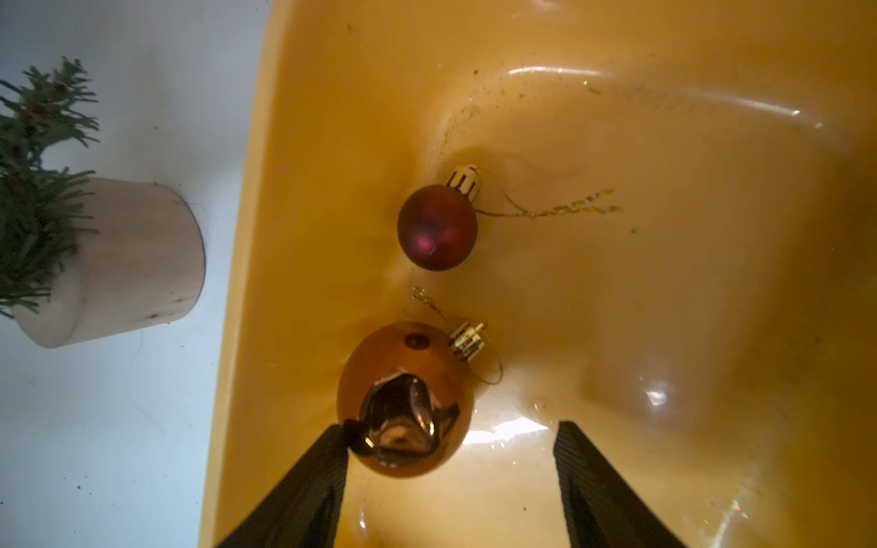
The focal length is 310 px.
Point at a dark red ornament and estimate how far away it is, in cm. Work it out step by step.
Position in the image: (436, 227)
Edges: (397, 227), (477, 227)
Apparent size = 477 - 397 = 80 px
Physical size: about 2.7 cm
Distance from the camera = focal length * physical size / apparent size = 310 * 2.7 / 80 = 10.5 cm
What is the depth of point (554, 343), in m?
0.114
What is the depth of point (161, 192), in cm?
16.6
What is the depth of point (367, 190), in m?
0.101
